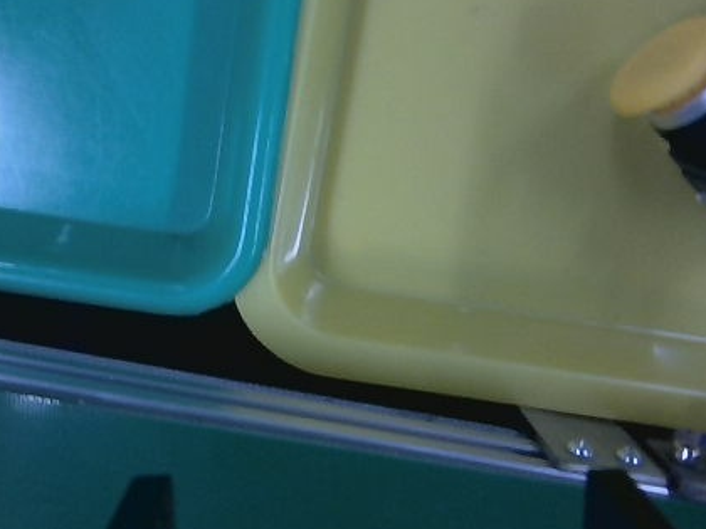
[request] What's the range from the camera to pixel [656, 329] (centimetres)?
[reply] 28 cm
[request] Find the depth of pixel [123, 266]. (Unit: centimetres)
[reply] 24 cm
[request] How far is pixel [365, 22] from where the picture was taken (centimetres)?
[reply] 25 cm
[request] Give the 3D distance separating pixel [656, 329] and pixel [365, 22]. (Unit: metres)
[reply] 0.15 m
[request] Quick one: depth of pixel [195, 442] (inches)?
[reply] 8 in
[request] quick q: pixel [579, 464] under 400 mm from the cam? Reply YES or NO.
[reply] YES
